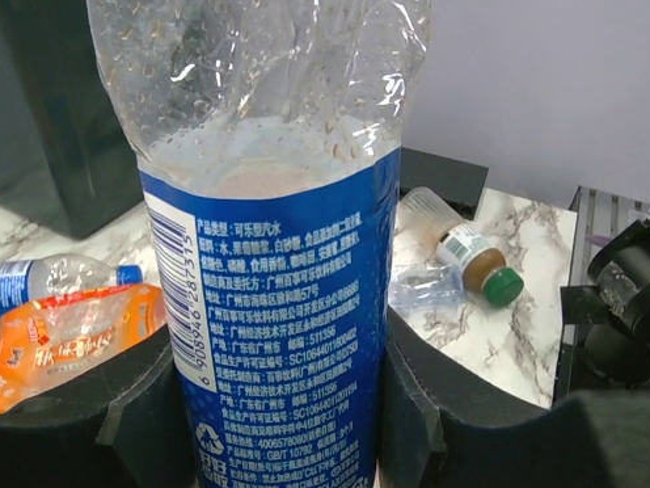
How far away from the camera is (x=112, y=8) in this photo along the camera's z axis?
0.083m

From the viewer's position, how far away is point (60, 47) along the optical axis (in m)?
0.454

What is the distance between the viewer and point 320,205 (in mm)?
81

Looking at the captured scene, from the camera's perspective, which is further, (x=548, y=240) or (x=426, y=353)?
(x=548, y=240)

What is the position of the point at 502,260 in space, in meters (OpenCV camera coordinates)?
(0.187, 0.017, 0.543)

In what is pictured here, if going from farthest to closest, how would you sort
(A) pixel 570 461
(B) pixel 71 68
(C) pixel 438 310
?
(C) pixel 438 310
(B) pixel 71 68
(A) pixel 570 461

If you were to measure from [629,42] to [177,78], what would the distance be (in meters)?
0.667

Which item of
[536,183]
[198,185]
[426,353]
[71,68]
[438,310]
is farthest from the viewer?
[536,183]

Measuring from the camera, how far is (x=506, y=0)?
24.30 inches

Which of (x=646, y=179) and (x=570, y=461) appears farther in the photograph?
(x=646, y=179)

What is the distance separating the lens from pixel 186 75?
82 mm

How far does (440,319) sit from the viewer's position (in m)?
0.531

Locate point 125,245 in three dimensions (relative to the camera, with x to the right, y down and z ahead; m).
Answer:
(-0.231, 0.002, 0.588)

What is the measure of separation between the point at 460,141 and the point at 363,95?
2.292ft

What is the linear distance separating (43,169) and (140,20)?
506 mm

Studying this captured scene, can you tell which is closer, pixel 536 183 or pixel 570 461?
pixel 570 461

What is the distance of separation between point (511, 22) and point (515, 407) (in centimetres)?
66.2

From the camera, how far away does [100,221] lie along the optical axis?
0.597 m

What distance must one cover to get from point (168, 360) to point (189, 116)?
0.046 metres

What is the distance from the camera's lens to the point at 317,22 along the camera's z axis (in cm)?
8.0

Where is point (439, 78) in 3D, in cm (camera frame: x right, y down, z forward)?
(15.7, -22.7, 70.6)

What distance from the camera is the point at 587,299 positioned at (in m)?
0.447

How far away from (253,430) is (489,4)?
66.2 cm
